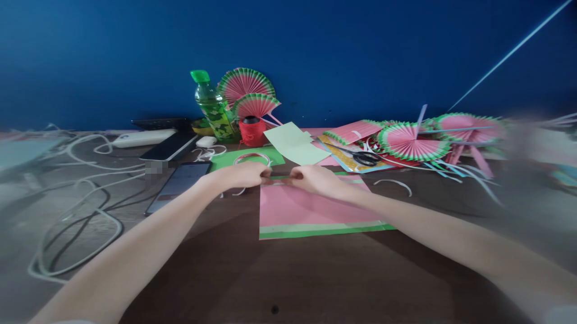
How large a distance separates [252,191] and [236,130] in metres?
0.238

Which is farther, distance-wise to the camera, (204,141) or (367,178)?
(204,141)

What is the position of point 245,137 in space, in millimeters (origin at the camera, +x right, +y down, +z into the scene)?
(-97, -88, 367)

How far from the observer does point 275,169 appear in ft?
1.087

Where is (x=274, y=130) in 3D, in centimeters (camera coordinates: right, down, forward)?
(-2.3, -11.6, 38.2)

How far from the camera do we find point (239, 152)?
0.378 meters

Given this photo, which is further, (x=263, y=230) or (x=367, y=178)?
(x=367, y=178)

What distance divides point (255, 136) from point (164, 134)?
27.0 centimetres

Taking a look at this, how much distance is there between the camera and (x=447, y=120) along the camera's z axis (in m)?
0.380

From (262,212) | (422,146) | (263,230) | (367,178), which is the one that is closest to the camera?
(263,230)

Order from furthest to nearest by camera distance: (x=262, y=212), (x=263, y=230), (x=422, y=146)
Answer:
(x=422, y=146) → (x=262, y=212) → (x=263, y=230)

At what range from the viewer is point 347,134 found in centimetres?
39.1

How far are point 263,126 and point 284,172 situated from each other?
0.163m

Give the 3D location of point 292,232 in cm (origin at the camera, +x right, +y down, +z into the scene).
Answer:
(1.3, 14.0, 21.7)

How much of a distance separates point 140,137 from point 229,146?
0.239 meters

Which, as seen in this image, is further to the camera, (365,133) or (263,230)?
(365,133)

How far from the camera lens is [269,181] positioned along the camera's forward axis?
0.283 meters

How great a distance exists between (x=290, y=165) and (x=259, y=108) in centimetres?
21.2

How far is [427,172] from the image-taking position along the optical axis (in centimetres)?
31.1

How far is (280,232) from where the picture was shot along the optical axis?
0.217 m

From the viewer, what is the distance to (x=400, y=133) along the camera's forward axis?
0.360 m

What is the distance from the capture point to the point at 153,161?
0.321m

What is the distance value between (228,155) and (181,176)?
117mm
